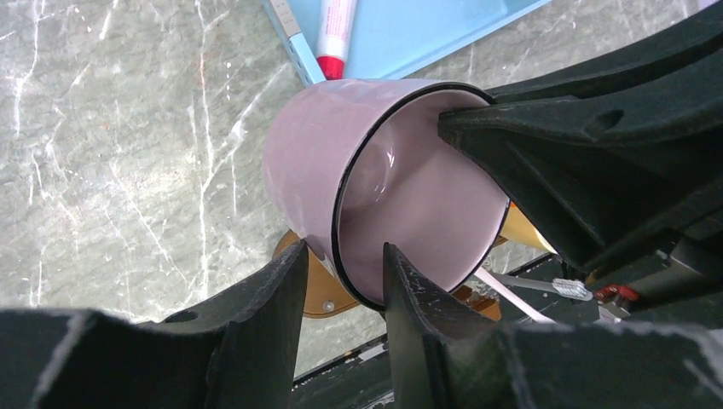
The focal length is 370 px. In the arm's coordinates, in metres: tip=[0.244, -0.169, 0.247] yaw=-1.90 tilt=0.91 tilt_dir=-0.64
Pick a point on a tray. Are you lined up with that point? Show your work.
Tray: pixel (407, 33)
Spot straight below the gripper: (270, 215)
Error right in the picture ≈ 0.143 m
Error up in the picture ≈ 0.197 m
Picture right, in the arm's axes = (cos(yaw), sin(yaw)) = (cos(-1.90), sin(-1.90)) = (-0.323, -0.946)
Picture up, in the arm's axes = (-sin(yaw), cos(yaw)) = (0.946, -0.323)
Move = error right * picture right + error up * picture up = 0.143 * (-0.323, -0.946) + 0.197 * (0.946, -0.323) = (0.140, -0.199) m
Target = tip + move = (0.244, -0.169) + (0.140, -0.199) = (0.384, -0.368) m
Length of the move = sqrt(0.140^2 + (-0.199)^2) = 0.243 m
Lined up (within 0.02 m)? 0.243 >= 0.02, so no
